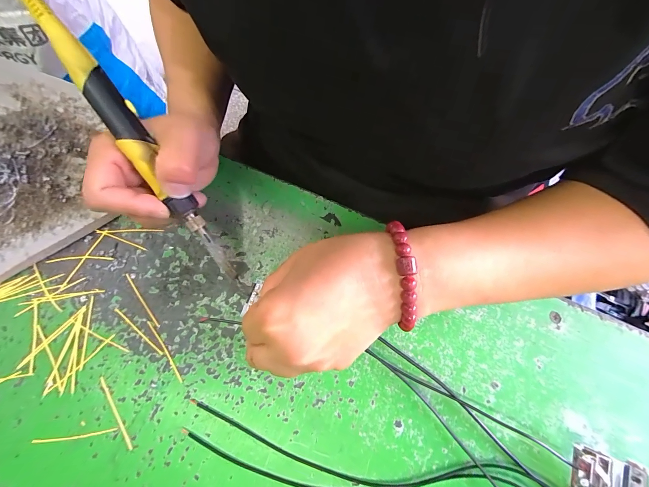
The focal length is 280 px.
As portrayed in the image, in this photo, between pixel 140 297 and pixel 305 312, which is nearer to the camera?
pixel 305 312

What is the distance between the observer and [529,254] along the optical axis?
6.30 inches

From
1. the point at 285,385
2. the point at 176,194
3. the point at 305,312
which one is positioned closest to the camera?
the point at 305,312

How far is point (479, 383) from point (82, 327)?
297 millimetres

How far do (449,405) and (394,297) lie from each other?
10.7cm

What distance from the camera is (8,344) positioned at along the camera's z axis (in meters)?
0.206

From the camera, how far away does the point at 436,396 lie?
0.202 metres

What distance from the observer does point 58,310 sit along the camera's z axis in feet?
0.704

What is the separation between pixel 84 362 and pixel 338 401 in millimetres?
185

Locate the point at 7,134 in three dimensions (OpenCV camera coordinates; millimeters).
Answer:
(-288, -99, 256)

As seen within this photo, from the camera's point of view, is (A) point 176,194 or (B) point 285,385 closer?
(A) point 176,194

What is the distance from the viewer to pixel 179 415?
0.632ft

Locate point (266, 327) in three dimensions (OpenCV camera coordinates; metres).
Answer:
(-0.030, 0.044, 0.148)

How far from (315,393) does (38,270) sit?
23.9 cm

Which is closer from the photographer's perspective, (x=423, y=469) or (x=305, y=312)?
(x=305, y=312)

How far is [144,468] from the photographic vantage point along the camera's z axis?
0.182 meters

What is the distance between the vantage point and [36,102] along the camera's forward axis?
26.9cm

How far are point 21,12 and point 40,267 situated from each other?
0.434 metres

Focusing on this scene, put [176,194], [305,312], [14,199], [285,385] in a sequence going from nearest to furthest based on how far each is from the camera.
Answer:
[305,312] → [176,194] → [285,385] → [14,199]

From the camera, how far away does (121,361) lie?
204 mm

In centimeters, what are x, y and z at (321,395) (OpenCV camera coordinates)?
(-0.2, 10.8, 20.0)

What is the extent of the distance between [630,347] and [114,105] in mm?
407

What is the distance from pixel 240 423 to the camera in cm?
19.2
